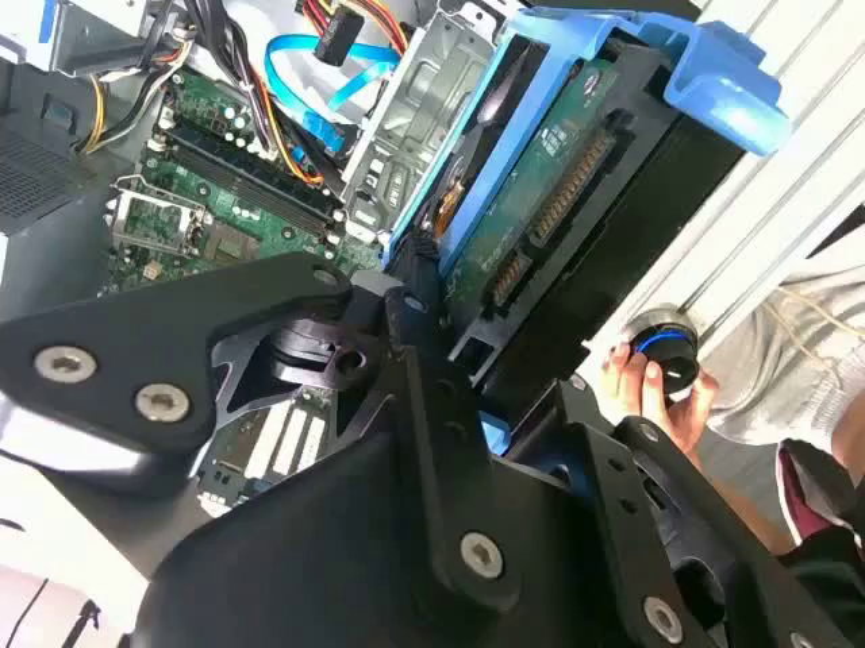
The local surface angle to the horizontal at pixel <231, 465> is 75 degrees.
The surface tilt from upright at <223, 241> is 88 degrees.
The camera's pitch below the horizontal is 59 degrees.
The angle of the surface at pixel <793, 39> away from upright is 90 degrees.
